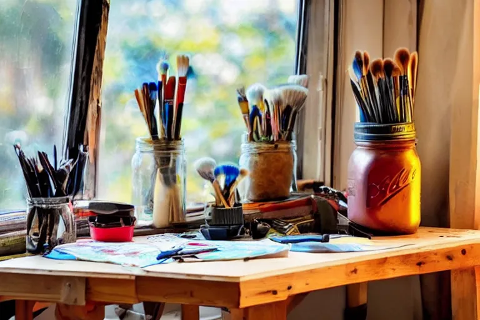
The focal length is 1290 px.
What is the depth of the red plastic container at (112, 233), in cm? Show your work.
Edge pixels: (89, 233), (133, 233)
Real size across the view ≈ 5.1 cm
Size in the image = 133 - 89 = 44 px
Distance = focal length · real size / size in the image = 1290 · 5.1 / 44 = 149.5 cm
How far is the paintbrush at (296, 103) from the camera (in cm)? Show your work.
Edge pixels: (289, 84), (289, 140)
Real size across the view ≈ 7.1 cm
Size in the image = 140 - 84 = 56 px
Distance = focal length · real size / size in the image = 1290 · 7.1 / 56 = 163.6 cm
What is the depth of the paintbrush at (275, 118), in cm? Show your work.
Edge pixels: (275, 89), (274, 141)
Real size across the view ≈ 6.6 cm
Size in the image = √((275 - 274)² + (141 - 89)²) = 52 px
Distance = focal length · real size / size in the image = 1290 · 6.6 / 52 = 163.7 cm
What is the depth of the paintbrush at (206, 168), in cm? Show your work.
Edge pixels: (210, 157), (210, 182)
Real size across the view ≈ 3.0 cm
Size in the image = 182 - 157 = 25 px
Distance = focal length · real size / size in the image = 1290 · 3.0 / 25 = 154.8 cm
